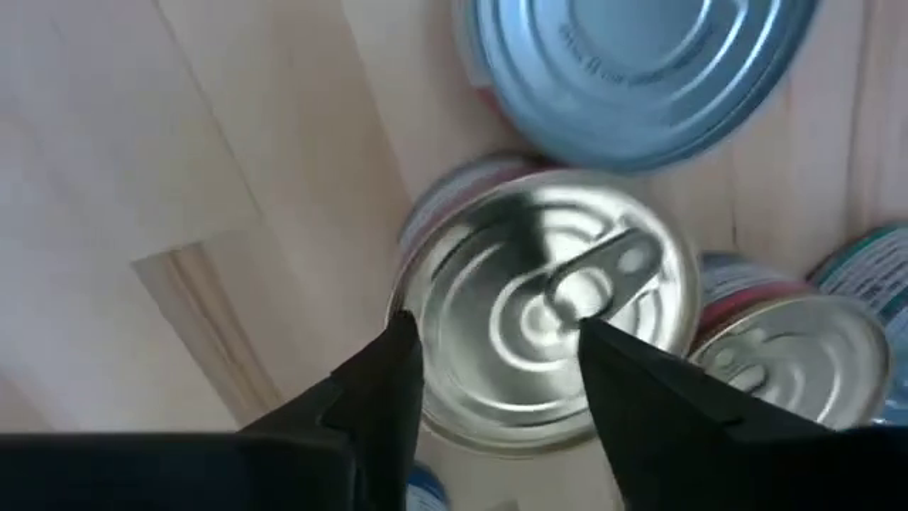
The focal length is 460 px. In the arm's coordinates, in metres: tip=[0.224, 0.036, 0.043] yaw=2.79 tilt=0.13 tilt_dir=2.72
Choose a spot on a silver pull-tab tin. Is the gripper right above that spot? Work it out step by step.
Silver pull-tab tin: pixel (546, 312)
Spot straight below the gripper: (491, 313)
Error right in the picture: about 0.015 m
Error up in the picture: about 0.000 m
Picture right, in the arm's axes = (cos(yaw), sin(yaw)) = (cos(2.79), sin(2.79)) = (-0.939, 0.344)
Picture up, in the arm's axes = (-sin(yaw), cos(yaw)) = (-0.344, -0.939)
Move = error right * picture right + error up * picture up = 0.015 * (-0.939, 0.344) + 0.000 * (-0.344, -0.939) = (-0.014, 0.005) m
Goal = tip + move = (0.224, 0.036) + (-0.014, 0.005) = (0.210, 0.041) m
Length of the move = sqrt((-0.014)^2 + 0.005^2) = 0.015 m
Lined up (within 0.02 m)? 0.015 < 0.02, so yes
